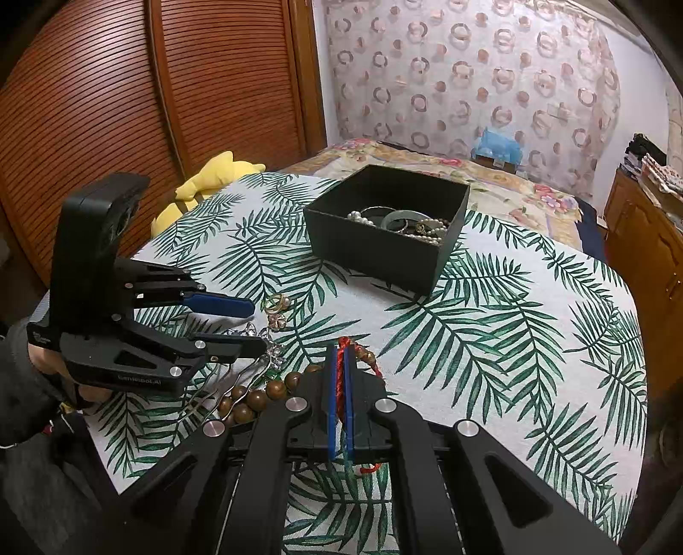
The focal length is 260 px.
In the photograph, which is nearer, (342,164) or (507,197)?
(507,197)

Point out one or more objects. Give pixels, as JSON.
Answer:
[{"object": "red braided cord bracelet", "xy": [342, 376]}]

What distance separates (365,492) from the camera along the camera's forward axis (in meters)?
0.121

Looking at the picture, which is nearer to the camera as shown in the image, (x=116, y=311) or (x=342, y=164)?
(x=116, y=311)

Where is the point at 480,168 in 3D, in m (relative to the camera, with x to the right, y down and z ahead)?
(0.713, -0.607, 1.101)

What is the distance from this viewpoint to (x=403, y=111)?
5.578 ft

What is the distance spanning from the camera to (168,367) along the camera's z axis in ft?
0.379

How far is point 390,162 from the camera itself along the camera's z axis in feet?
4.005

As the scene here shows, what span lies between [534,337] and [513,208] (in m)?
0.930

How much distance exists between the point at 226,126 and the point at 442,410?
1.184m

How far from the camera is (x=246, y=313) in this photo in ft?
0.696

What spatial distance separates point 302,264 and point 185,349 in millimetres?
156

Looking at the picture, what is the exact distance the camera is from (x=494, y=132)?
1432mm

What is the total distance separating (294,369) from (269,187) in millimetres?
343

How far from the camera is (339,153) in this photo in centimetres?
125.6

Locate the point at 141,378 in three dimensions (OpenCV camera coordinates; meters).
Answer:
(-0.104, 0.047, 0.102)

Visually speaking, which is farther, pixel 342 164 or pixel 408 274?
pixel 342 164

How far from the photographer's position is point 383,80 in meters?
1.577
